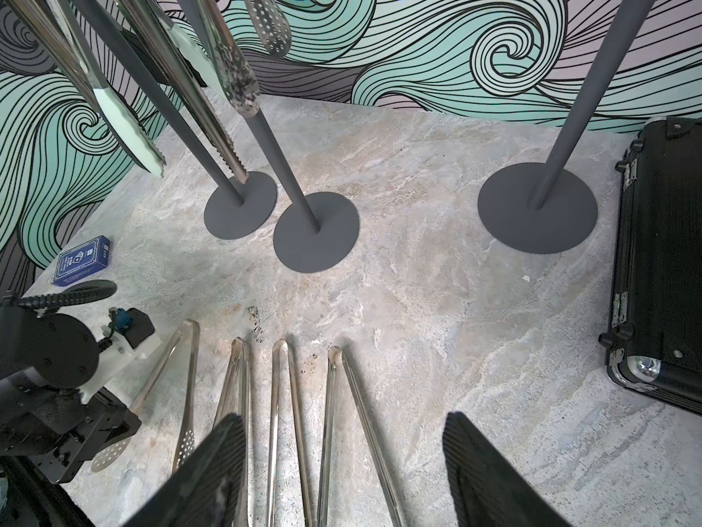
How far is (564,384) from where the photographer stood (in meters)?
0.33

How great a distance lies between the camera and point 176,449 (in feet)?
1.17

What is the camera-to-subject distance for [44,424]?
25.0 cm

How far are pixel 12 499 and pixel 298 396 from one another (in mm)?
377

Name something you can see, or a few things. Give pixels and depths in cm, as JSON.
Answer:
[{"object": "blue card box", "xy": [82, 259], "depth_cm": 51.2}, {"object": "black case", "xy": [684, 255], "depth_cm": 30.6}]

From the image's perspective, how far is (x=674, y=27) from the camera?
35.2 centimetres

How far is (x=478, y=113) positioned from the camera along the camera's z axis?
0.52 meters

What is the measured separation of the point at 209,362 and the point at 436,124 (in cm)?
50.7

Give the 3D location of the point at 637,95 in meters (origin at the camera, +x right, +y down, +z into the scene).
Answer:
(0.383, -0.211, 0.414)

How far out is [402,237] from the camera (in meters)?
0.44

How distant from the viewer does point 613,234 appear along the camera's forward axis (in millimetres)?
387

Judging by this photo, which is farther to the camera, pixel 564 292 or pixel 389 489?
pixel 564 292

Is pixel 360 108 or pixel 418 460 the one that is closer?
pixel 418 460

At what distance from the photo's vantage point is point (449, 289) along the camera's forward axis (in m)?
0.39

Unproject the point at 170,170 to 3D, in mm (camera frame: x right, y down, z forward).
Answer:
(-379, -182, 598)

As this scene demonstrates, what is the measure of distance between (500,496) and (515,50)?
1.754 ft

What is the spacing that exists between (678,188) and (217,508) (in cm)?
48.7

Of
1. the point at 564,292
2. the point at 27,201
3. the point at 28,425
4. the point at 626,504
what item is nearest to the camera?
the point at 28,425
